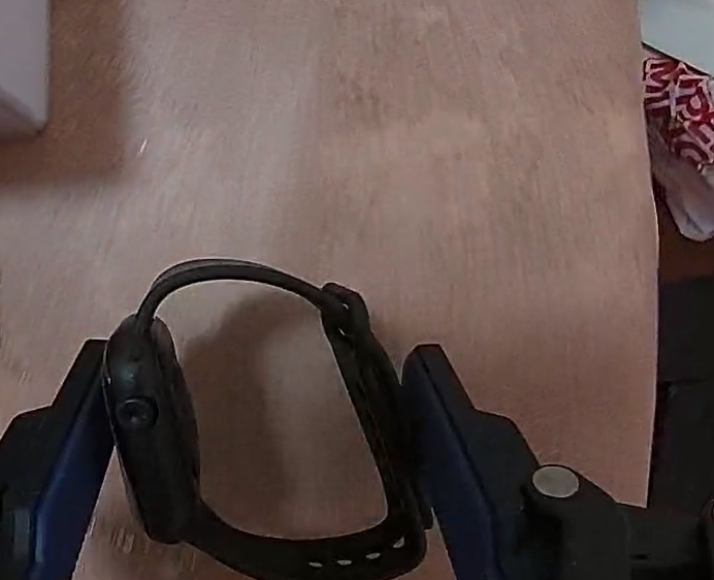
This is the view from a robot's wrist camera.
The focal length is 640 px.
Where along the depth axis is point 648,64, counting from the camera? The camera sees point 648,64 at a depth of 48.6 cm.
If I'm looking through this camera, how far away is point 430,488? Measured from the camera, point 430,488 is 10.1 cm away.
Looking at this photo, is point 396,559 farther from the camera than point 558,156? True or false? false
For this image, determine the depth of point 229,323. Point 229,323 sits 14.5 cm from the camera.
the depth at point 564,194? The depth at point 564,194 is 15.3 cm.
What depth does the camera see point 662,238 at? Point 662,238 has a depth from the camera of 61.7 cm.
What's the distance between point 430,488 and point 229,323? Taking depth into account, point 430,488 and point 229,323 are 6.6 cm apart.
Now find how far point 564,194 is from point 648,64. Straight-line distance, point 648,64 to point 564,194: 42.3 cm.
